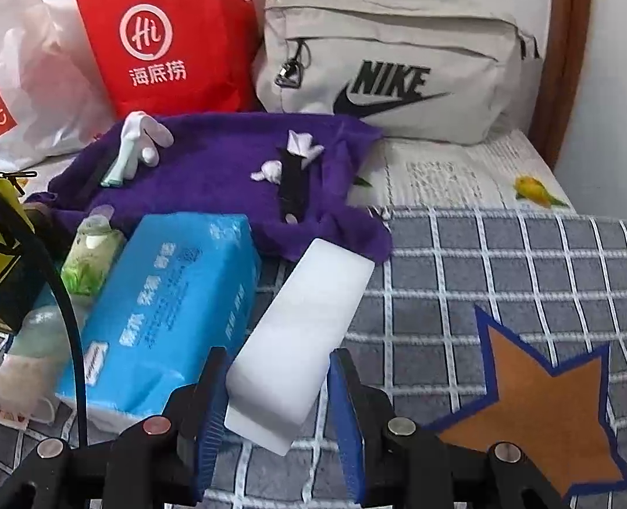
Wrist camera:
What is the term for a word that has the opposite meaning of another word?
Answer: An antonym
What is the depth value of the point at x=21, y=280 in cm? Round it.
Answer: 25
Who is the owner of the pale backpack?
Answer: The photo does not reveal who owns it.
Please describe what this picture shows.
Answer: A gripper with two dark jaws is at a white block above a grey checked cloth, surrounded by a blue package, a purple cloth, bags and a brown star shape.
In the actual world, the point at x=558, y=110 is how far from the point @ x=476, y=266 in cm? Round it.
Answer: 46
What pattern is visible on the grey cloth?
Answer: A grid of white lines
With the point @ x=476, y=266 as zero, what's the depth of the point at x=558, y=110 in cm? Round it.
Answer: 22
